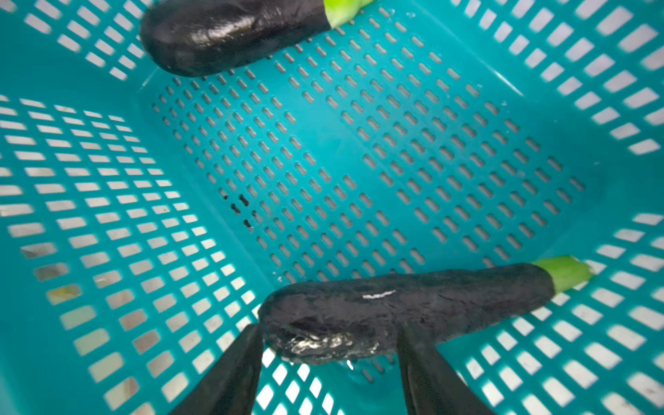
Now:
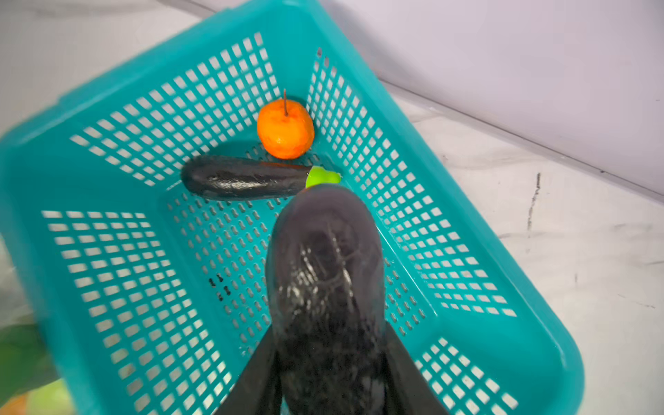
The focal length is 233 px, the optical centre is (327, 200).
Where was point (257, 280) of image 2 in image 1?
[280, 179]
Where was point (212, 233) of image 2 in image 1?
[212, 128]
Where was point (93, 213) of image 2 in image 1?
[26, 97]
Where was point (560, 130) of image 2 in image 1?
out of view
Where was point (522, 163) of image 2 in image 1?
out of view
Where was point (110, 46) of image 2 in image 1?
out of view
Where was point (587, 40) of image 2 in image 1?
out of view
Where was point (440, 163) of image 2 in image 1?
out of view
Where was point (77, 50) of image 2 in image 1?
out of view
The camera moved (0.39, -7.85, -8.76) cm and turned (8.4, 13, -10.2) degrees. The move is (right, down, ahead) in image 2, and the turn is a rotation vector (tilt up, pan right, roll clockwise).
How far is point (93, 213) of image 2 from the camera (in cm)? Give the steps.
Same point in image 1: (26, 97)
Lens distortion: small
Without the rotation = (26, 97) rotated by (-8.4, -13, 10.2) degrees = (-101, 31)
Parallax in x = -101 - 93 = -194 px
Pixels from centre = -101 - 327 = -428 px
Depth = (focal length * move right - pixels from centre * move ahead) / parallax = (233 * 0.39 - (-428) * (-8.76)) / (-194) = (90.87 - 3749.28) / (-194) = -3658.41 / (-194) = 18.9 cm
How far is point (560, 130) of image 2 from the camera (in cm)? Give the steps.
Same point in image 1: out of view, so can't triangulate
Estimated depth ~ 27.5 cm
